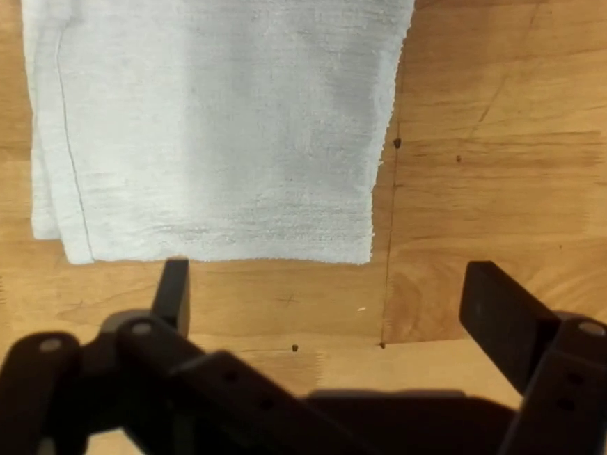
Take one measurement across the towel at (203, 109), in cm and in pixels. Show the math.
Real size ≈ 20.2 cm
Edge pixels: (31, 109), (392, 109)
Size in pixels = 392 − 31 = 361 px
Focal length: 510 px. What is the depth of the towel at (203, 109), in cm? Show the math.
Depth = focal length × real size / size in pixels = 510 × 20.2 / 361 = 28.5 cm
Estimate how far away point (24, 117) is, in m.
0.304
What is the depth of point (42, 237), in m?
0.307
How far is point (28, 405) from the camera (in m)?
0.090
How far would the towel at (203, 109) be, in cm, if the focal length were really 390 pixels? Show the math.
Depth = focal length × real size / size in pixels = 390 × 20.2 / 361 = 21.8 cm
